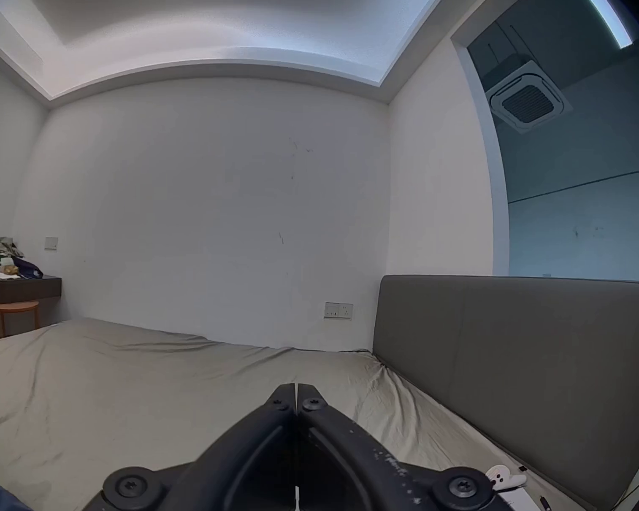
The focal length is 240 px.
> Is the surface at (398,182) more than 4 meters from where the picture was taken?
No.
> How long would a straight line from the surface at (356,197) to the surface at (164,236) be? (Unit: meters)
1.226 meters.
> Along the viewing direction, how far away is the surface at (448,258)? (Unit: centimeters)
96.9 centimeters.
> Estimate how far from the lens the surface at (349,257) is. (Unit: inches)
58.2 inches.
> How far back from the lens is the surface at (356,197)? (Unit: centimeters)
152.3 centimeters.
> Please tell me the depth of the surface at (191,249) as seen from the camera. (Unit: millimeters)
1287 millimeters.
